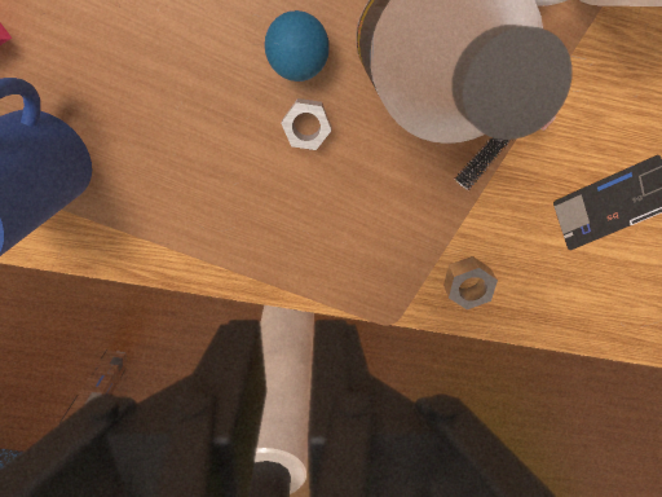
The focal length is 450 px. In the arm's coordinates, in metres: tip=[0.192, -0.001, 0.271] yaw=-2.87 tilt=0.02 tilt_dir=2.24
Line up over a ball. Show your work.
Ball: at (296, 45)
Spot straight below the gripper: (316, 115)
Offset right in the image ≈ -0.012 m
Offset up in the image ≈ 0.048 m
Image right, in the arm's axes = (cos(yaw), sin(yaw)) = (cos(-2.87), sin(-2.87)) = (-0.963, -0.268)
Image up, in the arm's axes = (-sin(yaw), cos(yaw)) = (0.268, -0.963)
Move = offset right · image right + offset up · image up = -0.012 · (-0.963, -0.268) + 0.048 · (0.268, -0.963) = (0.024, -0.043) m
Target = tip + move = (0.192, -0.001) + (0.024, -0.043) = (0.216, -0.044) m
Length of the move = √(0.024² + (-0.043)²) = 0.049 m
Lined up before moving (within 0.02 m)? 0.049 ≥ 0.02, so no
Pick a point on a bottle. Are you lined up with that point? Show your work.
Bottle: at (486, 77)
Spot straight below the gripper: (316, 115)
Offset right in the image ≈ 0.052 m
Offset up in the image ≈ 0.053 m
Image right, in the arm's axes = (cos(yaw), sin(yaw)) = (cos(-2.87), sin(-2.87)) = (-0.963, -0.268)
Image up, in the arm's axes = (-sin(yaw), cos(yaw)) = (0.268, -0.963)
Move = offset right · image right + offset up · image up = 0.052 · (-0.963, -0.268) + 0.053 · (0.268, -0.963) = (-0.036, -0.065) m
Target = tip + move = (0.192, -0.001) + (-0.036, -0.065) = (0.156, -0.066) m
Length of the move = √((-0.036)² + (-0.065)²) = 0.074 m
Lined up (within 0.02 m)? 0.074 ≥ 0.02, so no
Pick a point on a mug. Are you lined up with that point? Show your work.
Mug: at (36, 165)
Spot straight below the gripper: (316, 115)
Offset right in the image ≈ -0.184 m
Offset up in the image ≈ -0.022 m
Image right, in the arm's axes = (cos(yaw), sin(yaw)) = (cos(-2.87), sin(-2.87)) = (-0.963, -0.268)
Image up, in the arm's axes = (-sin(yaw), cos(yaw)) = (0.268, -0.963)
Move = offset right · image right + offset up · image up = -0.184 · (-0.963, -0.268) + (-0.022) · (0.268, -0.963) = (0.171, 0.070) m
Target = tip + move = (0.192, -0.001) + (0.171, 0.070) = (0.363, 0.069) m
Length of the move = √(0.171² + 0.070²) = 0.185 m
Lined up (within 0.02 m)? 0.185 ≥ 0.02, so no
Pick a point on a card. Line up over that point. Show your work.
Card: at (610, 203)
Spot straight below the gripper: (316, 115)
Offset right in the image ≈ 0.243 m
Offset up in the image ≈ -0.077 m
Image right, in the arm's axes = (cos(yaw), sin(yaw)) = (cos(-2.87), sin(-2.87)) = (-0.963, -0.268)
Image up, in the arm's axes = (-sin(yaw), cos(yaw)) = (0.268, -0.963)
Move = offset right · image right + offset up · image up = 0.243 · (-0.963, -0.268) + (-0.077) · (0.268, -0.963) = (-0.255, 0.009) m
Target = tip + move = (0.192, -0.001) + (-0.255, 0.009) = (-0.063, 0.008) m
Length of the move = √((-0.255)² + 0.009²) = 0.255 m
Lined up before moving (within 0.02 m)? 0.255 ≥ 0.02, so no
